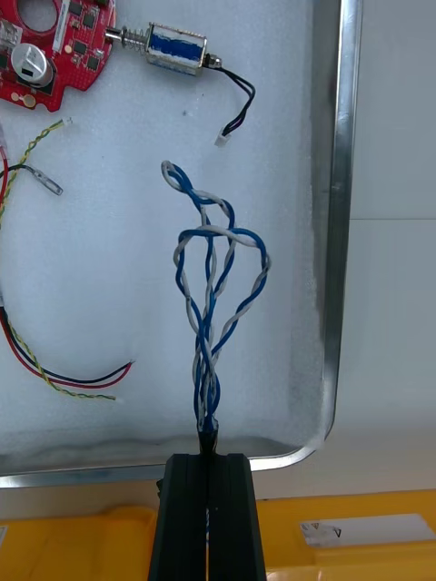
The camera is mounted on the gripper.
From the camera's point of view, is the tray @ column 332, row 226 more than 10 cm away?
Yes.
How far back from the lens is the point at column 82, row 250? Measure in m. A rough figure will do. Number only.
0.22
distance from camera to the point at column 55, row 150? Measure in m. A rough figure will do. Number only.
0.20
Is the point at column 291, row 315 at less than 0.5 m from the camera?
Yes.
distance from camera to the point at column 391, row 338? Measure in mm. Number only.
254
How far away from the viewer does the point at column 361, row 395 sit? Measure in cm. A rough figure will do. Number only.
27
